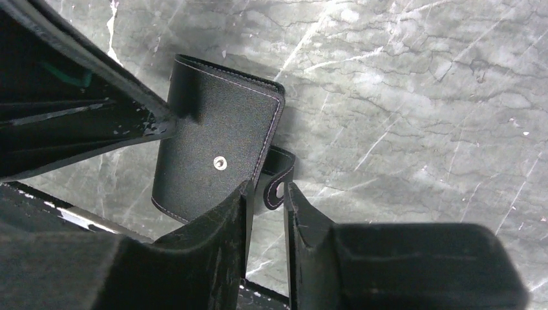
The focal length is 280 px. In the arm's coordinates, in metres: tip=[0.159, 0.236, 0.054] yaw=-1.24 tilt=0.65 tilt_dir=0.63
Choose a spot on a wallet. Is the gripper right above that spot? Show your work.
Wallet: pixel (227, 103)
Where the gripper would land: (283, 167)
Error right in the picture: about -0.032 m
Error up in the picture: about 0.043 m
Picture right, in the arm's axes = (cos(yaw), sin(yaw)) = (cos(-1.24), sin(-1.24)) = (0.325, -0.946)
Picture up, in the arm's axes = (-sin(yaw), cos(yaw)) = (0.946, 0.325)
Move = error right * picture right + error up * picture up = -0.032 * (0.325, -0.946) + 0.043 * (0.946, 0.325) = (0.030, 0.044) m
Goal = tip + move = (0.159, 0.236) + (0.030, 0.044) = (0.189, 0.280) m
Length of the move = sqrt(0.030^2 + 0.044^2) = 0.053 m
Lined up (within 0.02 m)? 0.053 >= 0.02, so no
